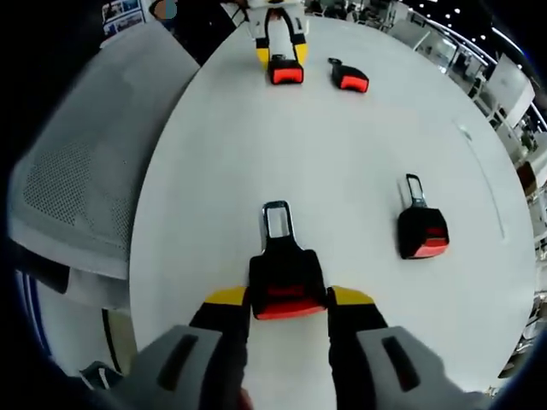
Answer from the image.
the point at [420, 256] camera range: 0.13 metres
the point at [361, 123] camera range: 0.21 metres
the point at [373, 221] camera range: 0.16 metres
the point at [313, 236] camera range: 0.15 metres
the point at [236, 74] camera range: 0.26 metres
